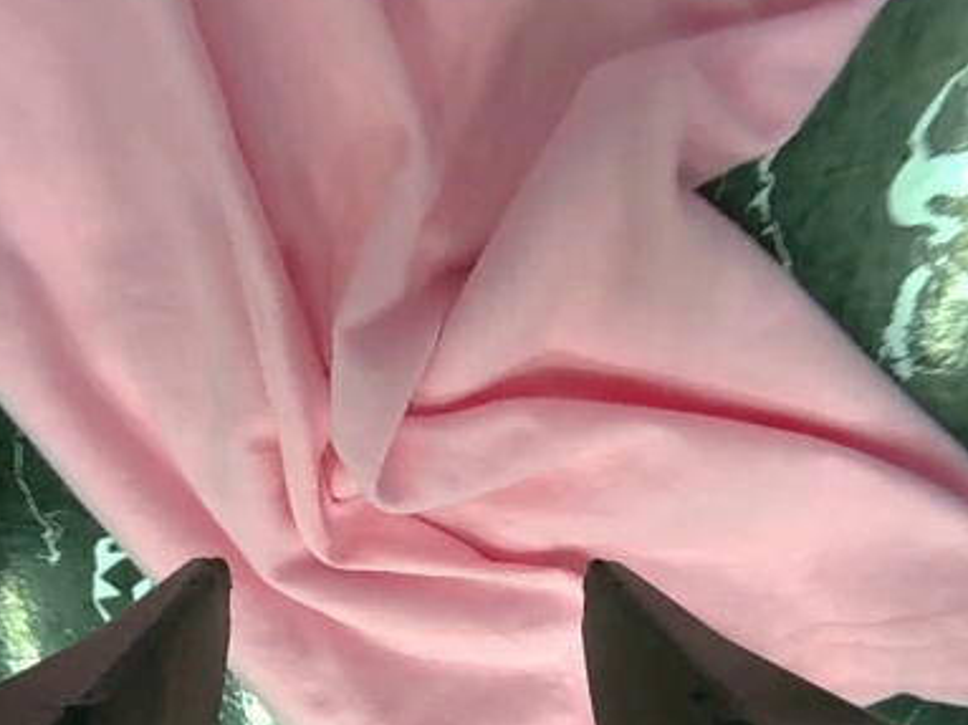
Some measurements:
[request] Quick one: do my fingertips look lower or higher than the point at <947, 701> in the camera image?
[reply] Higher.
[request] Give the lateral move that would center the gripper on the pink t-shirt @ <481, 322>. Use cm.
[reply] right 1.5
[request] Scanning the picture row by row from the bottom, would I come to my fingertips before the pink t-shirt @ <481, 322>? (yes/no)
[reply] Yes.
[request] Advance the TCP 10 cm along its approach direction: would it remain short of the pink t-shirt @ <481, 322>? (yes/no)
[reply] No.
